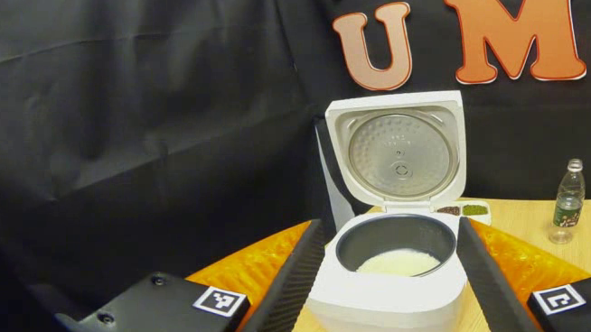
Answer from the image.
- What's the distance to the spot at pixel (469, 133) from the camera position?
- 64.8cm.
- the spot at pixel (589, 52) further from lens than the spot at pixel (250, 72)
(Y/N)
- N.
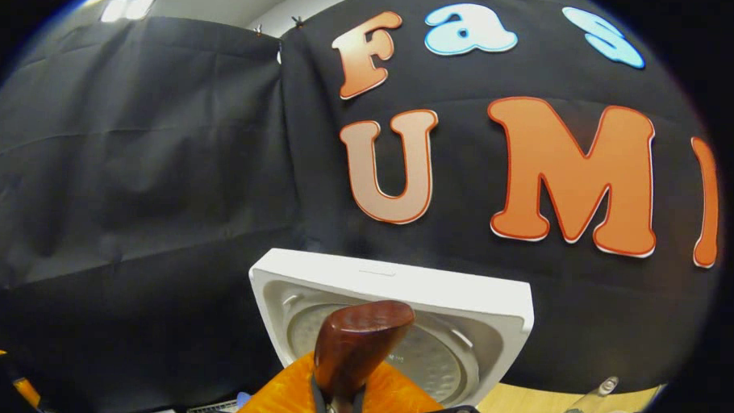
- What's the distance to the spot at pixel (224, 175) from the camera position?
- 73.9cm.
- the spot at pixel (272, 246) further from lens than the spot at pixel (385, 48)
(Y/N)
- Y.
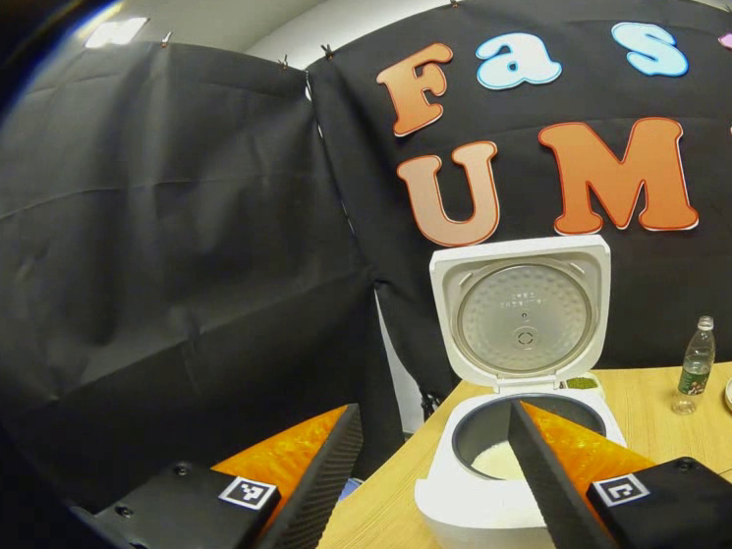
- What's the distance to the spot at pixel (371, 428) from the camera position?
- 106.3cm.
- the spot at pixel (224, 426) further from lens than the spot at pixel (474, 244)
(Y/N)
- N.
